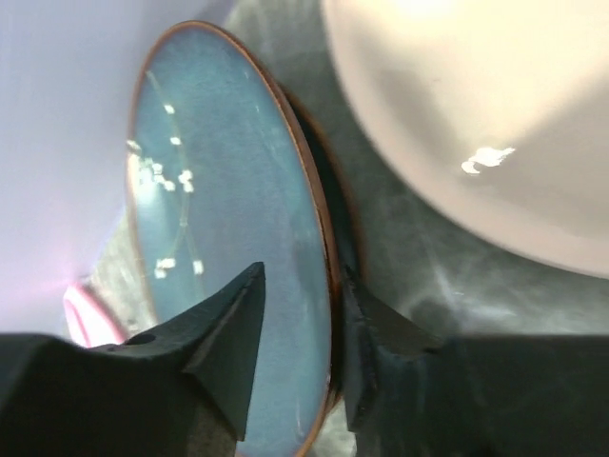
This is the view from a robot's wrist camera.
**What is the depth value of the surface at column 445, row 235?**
14.5 cm

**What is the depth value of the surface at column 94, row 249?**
41.7 cm

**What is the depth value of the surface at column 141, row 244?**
27.8 cm

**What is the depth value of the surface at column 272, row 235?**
19.0 cm

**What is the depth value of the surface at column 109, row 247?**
39.3 cm

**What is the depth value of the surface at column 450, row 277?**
14.7 cm

